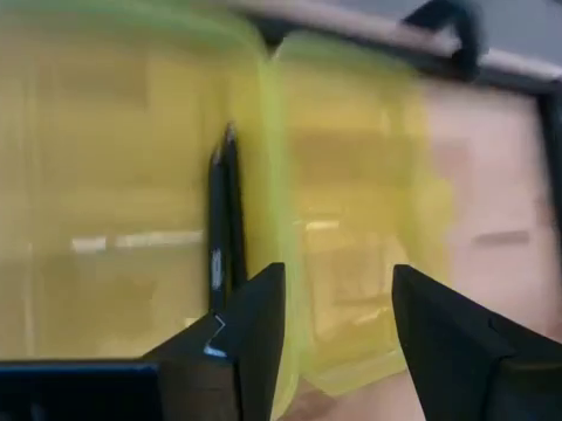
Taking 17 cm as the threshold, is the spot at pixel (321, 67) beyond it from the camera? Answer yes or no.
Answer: Yes
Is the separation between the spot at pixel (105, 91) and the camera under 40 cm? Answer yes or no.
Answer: Yes
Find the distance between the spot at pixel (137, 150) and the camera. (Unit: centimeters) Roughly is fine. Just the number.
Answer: 22
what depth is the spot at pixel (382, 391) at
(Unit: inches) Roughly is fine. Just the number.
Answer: 11
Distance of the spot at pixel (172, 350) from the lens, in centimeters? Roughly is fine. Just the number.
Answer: 6
